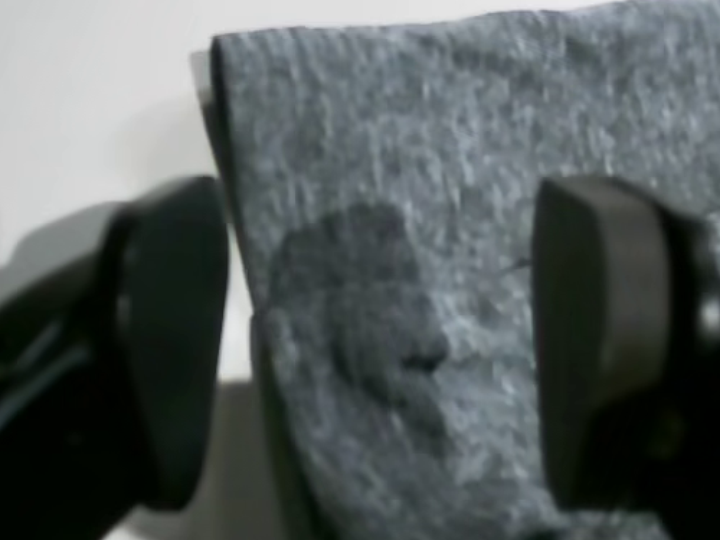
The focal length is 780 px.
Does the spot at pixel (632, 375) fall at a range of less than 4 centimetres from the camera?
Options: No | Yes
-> No
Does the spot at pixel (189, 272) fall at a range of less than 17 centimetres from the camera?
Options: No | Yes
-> Yes
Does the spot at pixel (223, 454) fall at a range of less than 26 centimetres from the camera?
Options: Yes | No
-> Yes
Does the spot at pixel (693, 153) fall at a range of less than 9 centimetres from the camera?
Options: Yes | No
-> No
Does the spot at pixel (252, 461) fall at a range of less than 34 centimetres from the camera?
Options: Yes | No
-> Yes
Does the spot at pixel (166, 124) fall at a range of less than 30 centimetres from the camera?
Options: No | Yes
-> Yes
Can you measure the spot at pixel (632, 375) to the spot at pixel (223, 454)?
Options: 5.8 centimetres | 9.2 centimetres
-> 9.2 centimetres
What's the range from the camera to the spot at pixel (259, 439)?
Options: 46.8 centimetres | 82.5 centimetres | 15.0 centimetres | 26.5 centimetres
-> 15.0 centimetres
